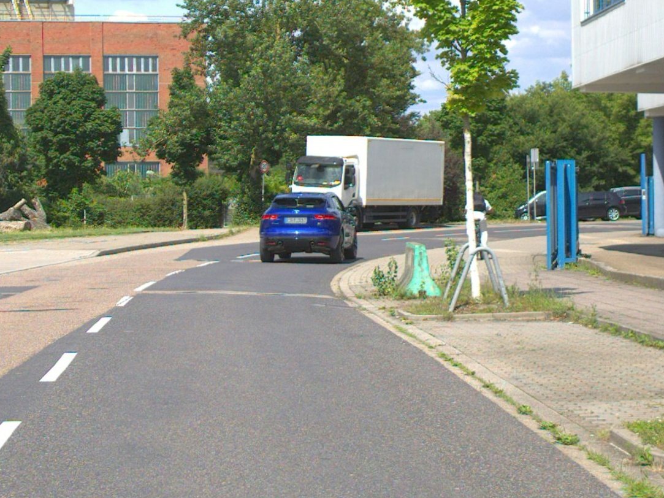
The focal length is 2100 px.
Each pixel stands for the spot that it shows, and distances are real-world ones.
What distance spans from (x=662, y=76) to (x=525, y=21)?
22113mm

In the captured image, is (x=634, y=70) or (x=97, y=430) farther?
(x=634, y=70)

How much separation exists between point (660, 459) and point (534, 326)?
43.0ft

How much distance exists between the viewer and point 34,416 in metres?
13.8

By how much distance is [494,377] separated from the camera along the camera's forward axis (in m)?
17.6

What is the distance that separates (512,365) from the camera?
1885cm

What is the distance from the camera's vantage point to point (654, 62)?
47447 millimetres

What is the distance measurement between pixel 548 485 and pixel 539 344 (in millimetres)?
10306

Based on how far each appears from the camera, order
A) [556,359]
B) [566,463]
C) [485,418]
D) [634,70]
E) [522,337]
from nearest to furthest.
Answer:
[566,463]
[485,418]
[556,359]
[522,337]
[634,70]

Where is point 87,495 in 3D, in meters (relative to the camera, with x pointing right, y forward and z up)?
(-1.19, 10.19, -1.19)

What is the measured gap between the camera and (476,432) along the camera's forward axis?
1334cm

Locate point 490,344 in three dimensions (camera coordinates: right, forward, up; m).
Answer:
(1.62, 21.61, -0.97)

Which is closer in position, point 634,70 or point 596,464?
point 596,464

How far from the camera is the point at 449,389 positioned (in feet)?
53.5

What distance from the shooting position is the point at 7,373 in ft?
56.2

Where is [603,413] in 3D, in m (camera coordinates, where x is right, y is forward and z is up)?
(1.87, 14.58, -1.12)

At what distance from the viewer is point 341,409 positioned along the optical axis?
573 inches

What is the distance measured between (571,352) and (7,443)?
901cm

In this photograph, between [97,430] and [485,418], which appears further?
[485,418]

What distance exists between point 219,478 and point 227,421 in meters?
2.73

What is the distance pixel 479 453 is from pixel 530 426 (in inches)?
63.5

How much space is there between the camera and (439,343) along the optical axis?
21.7 meters

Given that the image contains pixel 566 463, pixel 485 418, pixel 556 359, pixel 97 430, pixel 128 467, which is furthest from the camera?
pixel 556 359
